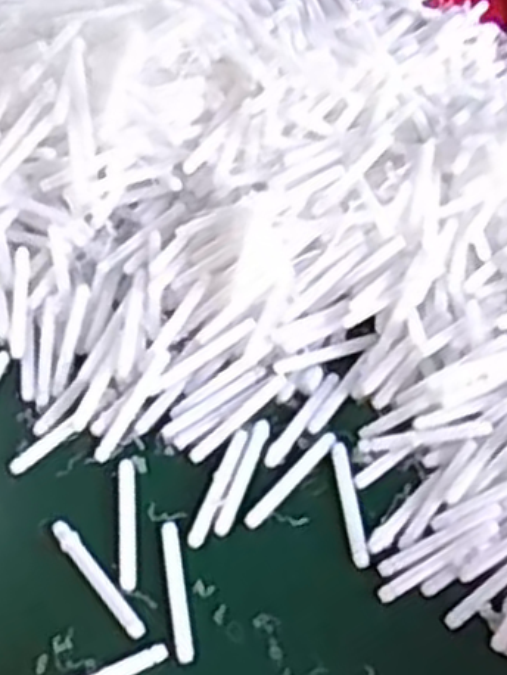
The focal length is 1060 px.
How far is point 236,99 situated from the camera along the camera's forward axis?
0.564 m

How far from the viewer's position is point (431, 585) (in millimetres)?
436

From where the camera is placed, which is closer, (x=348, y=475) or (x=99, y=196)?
(x=348, y=475)

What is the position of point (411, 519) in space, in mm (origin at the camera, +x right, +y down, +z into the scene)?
(67, 77, 453)

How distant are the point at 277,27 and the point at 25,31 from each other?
13.9 cm

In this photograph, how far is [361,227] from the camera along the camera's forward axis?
20.49 inches

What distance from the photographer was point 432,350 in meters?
0.492

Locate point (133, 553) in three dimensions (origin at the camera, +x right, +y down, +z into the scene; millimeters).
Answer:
(-50, 89, 439)

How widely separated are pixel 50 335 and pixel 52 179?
8.2 cm

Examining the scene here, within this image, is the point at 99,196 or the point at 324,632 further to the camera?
the point at 99,196

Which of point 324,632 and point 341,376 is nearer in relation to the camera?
point 324,632

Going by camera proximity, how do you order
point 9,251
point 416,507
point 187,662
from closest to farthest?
point 187,662 < point 416,507 < point 9,251

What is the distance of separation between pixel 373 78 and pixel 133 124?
0.443 ft

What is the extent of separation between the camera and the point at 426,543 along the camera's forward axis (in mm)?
445

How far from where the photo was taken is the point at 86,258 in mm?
520

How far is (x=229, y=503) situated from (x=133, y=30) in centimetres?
26.1

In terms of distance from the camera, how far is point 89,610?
42.0 cm

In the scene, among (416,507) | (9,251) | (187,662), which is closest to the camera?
(187,662)

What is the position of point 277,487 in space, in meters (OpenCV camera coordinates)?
(0.011, 0.065, 0.462)

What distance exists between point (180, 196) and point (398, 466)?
0.584ft

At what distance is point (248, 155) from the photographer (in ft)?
1.780

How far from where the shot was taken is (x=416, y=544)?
44.5 cm
